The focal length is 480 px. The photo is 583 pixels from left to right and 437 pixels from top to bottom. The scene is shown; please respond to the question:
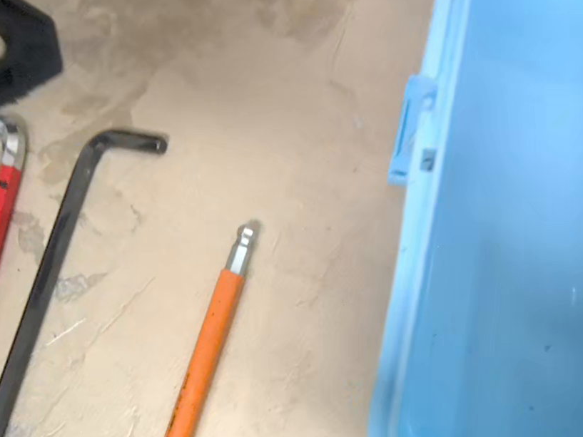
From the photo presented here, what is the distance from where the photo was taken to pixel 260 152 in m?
0.239

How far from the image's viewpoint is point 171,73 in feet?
0.870

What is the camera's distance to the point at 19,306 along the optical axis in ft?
0.790

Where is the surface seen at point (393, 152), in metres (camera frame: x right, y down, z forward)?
(0.047, -0.028, 0.223)

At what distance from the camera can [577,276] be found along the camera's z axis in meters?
0.193

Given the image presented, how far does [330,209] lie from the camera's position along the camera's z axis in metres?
0.223

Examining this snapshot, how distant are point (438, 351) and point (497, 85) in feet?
0.380

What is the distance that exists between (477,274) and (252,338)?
0.325 ft

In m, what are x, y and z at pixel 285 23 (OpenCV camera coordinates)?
(-0.003, -0.097, 0.260)

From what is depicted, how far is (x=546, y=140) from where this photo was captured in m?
0.211

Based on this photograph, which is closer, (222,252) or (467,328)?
(467,328)

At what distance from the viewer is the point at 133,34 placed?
280 mm

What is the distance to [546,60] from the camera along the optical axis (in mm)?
222

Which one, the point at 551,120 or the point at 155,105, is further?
the point at 155,105

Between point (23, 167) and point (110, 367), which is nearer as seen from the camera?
point (110, 367)

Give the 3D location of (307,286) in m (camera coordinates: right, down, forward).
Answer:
(0.007, 0.029, 0.215)

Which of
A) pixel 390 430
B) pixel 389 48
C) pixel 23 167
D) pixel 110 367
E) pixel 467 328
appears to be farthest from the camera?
pixel 23 167

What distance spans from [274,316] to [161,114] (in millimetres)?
120

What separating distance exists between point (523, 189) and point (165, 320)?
0.550 ft

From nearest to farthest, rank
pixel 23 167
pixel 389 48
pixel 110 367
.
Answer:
pixel 110 367, pixel 389 48, pixel 23 167

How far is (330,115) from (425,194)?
0.350 feet

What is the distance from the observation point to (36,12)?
126 millimetres

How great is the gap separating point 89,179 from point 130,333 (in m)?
0.081
